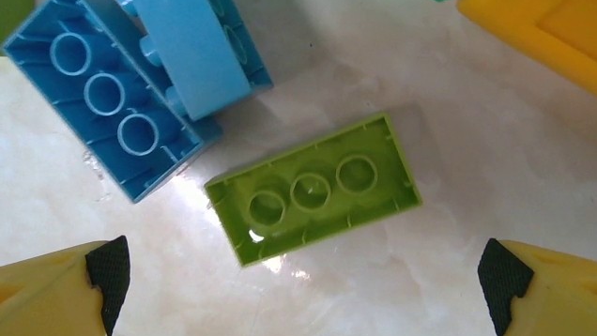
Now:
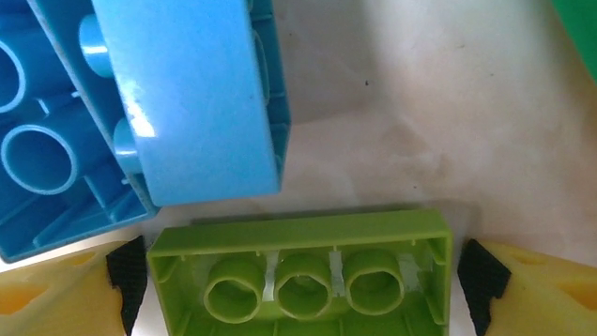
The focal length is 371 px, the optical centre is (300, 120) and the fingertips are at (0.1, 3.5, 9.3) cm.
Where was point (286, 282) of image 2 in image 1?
[296, 184]
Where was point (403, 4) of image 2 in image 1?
out of view
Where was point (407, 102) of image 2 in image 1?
[340, 49]
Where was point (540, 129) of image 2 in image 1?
[435, 38]
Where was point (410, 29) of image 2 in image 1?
[325, 4]
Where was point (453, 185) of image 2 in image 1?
[394, 94]
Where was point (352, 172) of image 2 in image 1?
[323, 107]
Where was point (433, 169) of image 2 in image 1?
[375, 87]
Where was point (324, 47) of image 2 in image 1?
[278, 31]
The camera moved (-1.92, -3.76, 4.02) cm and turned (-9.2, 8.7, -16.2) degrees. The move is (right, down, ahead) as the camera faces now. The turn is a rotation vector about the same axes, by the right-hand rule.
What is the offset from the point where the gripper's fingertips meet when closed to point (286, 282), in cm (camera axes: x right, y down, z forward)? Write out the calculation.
In image 1: (296, 184)
Lens distortion: small
With the camera's turn undone = (296, 184) rotated by (9.2, -8.7, 16.2) degrees = (231, 113)
Disparity in y = 113 − 282 = -169 px
Pixels from centre = 113 − 120 = -7 px
Depth = (focal length × move down − pixels from centre × move ahead) ÷ disparity = (371 × (-3.76) − (-7) × 4.02) ÷ (-169) = (-1394.96 − (-28.14)) ÷ (-169) = -1366.82 ÷ (-169) = 8.1 cm
Right of the camera = (x − centre x) × depth ÷ focal length = (286 − 300) × 8.1 ÷ 371 = -0.3 cm
Down from the camera = (y − centre y) × depth ÷ focal length = (282 − 120) × 8.1 ÷ 371 = 3.5 cm
From the fingertips = (right, down, depth) − fingertips = (-0.3, 3.5, 8.1) − (0.1, 3.5, 9.3) = (-0.4, 0.0, -1.2) cm
Would the fingertips close on that exact spot? yes
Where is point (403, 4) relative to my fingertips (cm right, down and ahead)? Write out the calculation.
In image 1: out of view, so can't triangulate
Depth ≈ 7.4 cm
Right of the camera = (x − centre x) × depth ÷ focal length = (403 − 300) × 7.4 ÷ 371 = 2.1 cm
Down from the camera = (y − centre y) × depth ÷ focal length = (4 − 120) × 7.4 ÷ 371 = -2.3 cm
From the fingertips = (right, down, depth) − fingertips = (2.1, -2.3, 7.4) − (0.1, 3.5, 9.3) = (2.0, -5.8, -1.9) cm
Would the fingertips close on that exact spot? no
